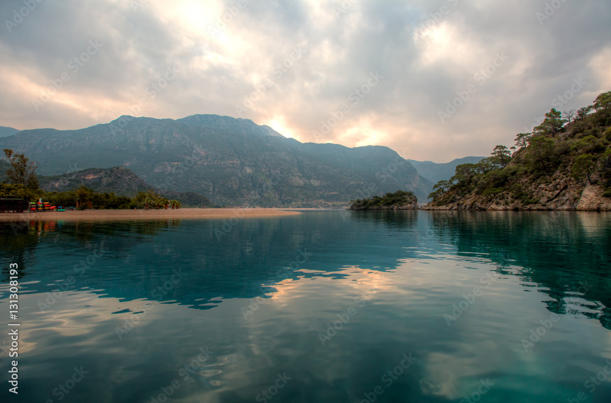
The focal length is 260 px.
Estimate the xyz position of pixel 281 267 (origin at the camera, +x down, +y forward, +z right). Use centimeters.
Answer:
(414, 1648, -151)

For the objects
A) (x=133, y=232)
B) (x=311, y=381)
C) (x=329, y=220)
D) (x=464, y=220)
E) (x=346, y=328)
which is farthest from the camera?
(x=329, y=220)

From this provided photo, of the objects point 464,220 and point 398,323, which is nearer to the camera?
point 398,323

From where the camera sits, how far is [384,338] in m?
7.33

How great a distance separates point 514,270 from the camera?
15.0 metres

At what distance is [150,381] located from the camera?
542 cm

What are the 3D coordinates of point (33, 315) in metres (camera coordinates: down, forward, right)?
(3.89, 8.98, -9.25)

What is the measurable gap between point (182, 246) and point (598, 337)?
991 inches

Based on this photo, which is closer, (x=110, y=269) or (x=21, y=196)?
(x=110, y=269)

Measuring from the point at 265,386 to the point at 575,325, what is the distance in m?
9.32

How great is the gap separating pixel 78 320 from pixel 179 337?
13.5ft

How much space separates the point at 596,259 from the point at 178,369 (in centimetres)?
2393

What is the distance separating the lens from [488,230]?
3706 centimetres

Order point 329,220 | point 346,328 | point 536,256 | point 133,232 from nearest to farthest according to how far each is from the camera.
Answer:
1. point 346,328
2. point 536,256
3. point 133,232
4. point 329,220

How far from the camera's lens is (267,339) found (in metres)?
7.23

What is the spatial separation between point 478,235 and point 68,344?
36305 millimetres

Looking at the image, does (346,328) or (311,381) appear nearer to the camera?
(311,381)

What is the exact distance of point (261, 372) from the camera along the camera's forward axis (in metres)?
5.70

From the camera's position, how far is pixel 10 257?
59.8 ft

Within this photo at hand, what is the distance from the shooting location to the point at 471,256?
19.3 metres

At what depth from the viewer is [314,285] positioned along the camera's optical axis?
12758mm

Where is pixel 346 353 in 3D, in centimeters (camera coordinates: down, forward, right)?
(377, 656, 101)

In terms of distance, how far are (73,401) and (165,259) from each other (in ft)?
47.9
